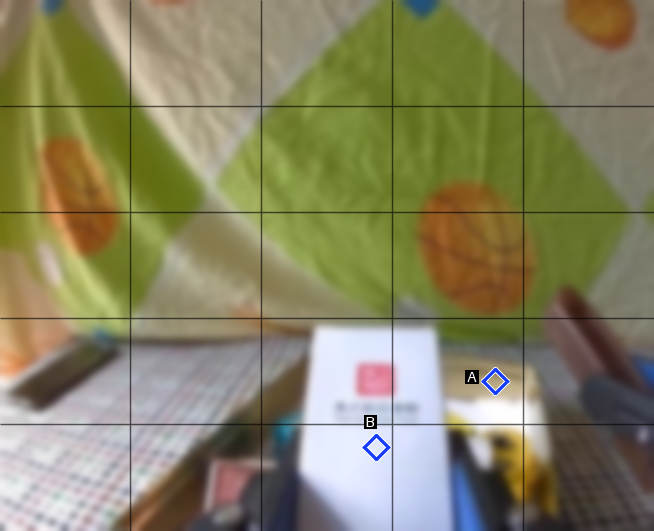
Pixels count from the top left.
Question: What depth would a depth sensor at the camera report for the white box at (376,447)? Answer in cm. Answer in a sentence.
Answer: It's about 9.2 cm away.

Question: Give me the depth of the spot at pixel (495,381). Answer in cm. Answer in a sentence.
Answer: The camera is 31.1 cm from the spot at pixel (495,381).

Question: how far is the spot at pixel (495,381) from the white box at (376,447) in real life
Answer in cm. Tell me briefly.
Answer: Approximately 26.4 cm.

